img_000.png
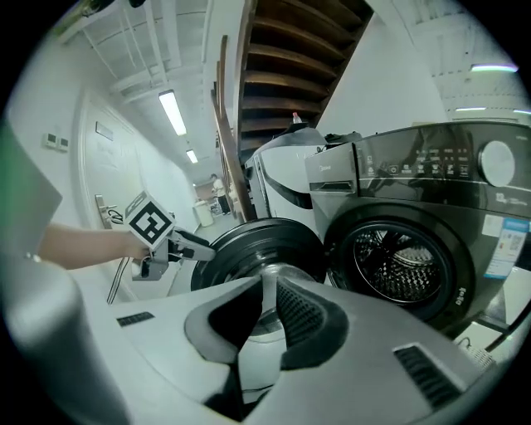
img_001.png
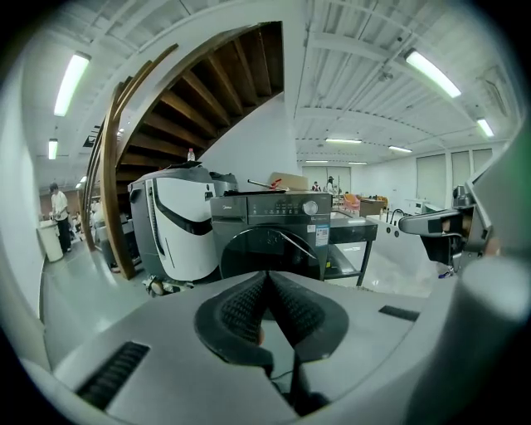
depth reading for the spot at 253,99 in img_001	164 cm
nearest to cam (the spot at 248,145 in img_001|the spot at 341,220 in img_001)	the spot at 341,220 in img_001
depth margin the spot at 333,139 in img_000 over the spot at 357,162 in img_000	82 cm
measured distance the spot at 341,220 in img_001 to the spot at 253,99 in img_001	218 cm
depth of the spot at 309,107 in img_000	142 cm
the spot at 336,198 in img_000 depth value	35 cm
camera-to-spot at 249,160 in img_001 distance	201 cm
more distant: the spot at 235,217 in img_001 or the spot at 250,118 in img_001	the spot at 250,118 in img_001
